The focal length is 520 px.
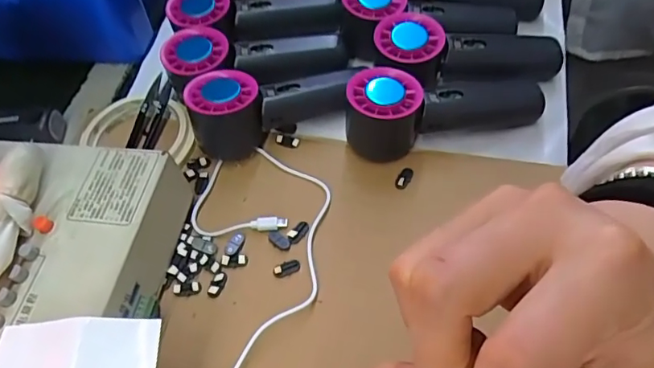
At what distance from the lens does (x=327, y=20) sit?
496 millimetres

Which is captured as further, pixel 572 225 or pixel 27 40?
pixel 27 40

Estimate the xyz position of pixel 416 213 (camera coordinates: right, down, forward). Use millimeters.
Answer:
(68, 22, 400)

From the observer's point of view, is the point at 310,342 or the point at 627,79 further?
the point at 627,79

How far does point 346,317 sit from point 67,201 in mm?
209

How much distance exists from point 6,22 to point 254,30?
0.23m

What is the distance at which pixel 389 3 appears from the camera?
0.45 metres

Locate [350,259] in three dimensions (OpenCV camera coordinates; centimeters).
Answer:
(1.7, 5.6, 38.4)

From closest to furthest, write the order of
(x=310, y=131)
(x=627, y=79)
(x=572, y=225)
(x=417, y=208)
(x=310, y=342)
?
(x=572, y=225), (x=310, y=342), (x=417, y=208), (x=310, y=131), (x=627, y=79)

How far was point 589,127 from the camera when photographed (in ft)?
3.12

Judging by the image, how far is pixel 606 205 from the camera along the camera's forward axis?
22.3 cm

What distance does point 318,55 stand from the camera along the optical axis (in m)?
0.46

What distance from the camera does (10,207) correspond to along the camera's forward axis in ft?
1.08

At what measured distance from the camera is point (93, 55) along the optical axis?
503 mm

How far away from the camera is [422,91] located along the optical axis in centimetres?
39.9

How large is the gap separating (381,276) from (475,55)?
200 mm

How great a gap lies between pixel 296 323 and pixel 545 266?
0.802 feet

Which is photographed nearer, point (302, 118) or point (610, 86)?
point (302, 118)

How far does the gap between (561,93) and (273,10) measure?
26.6cm

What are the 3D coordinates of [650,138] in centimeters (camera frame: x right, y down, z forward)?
(16.7, -2.3, 26.9)

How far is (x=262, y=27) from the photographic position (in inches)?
19.23

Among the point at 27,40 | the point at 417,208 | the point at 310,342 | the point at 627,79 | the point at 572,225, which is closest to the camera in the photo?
the point at 572,225

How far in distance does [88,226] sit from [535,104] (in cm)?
34.4
